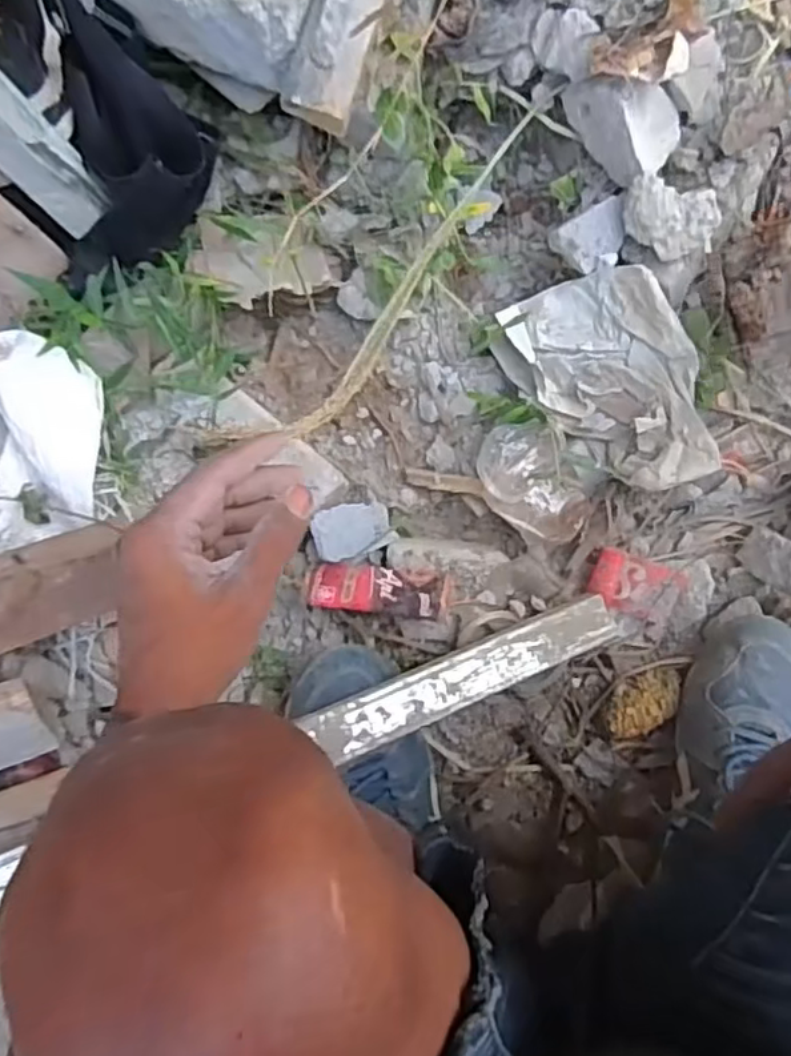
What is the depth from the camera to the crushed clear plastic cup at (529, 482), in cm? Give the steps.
Edge pixels: (482, 440), (589, 516)
Real size parallel to the image plane ≈ 9.8 cm
Apparent size = sqrt((589 - 482)^2 + (516 - 440)^2) = 131 px
Focal length ≈ 790 px
Distance = focal length * real size / apparent size = 790 * 9.8 / 131 = 59.1 cm
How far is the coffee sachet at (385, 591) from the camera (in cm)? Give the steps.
Edge pixels: (308, 583), (447, 597)
Real size parallel to the image plane ≈ 10.3 cm
Apparent size = sqrt((447 - 308)^2 + (597 - 583)^2) = 140 px
Distance = focal length * real size / apparent size = 790 * 10.3 / 140 = 58.1 cm
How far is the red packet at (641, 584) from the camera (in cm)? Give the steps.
Edge pixels: (595, 561), (681, 589)
Real size parallel to the image plane ≈ 7.0 cm
Apparent size = sqrt((681 - 595)^2 + (589 - 561)^2) = 90 px
Distance = focal length * real size / apparent size = 790 * 7.0 / 90 = 61.4 cm
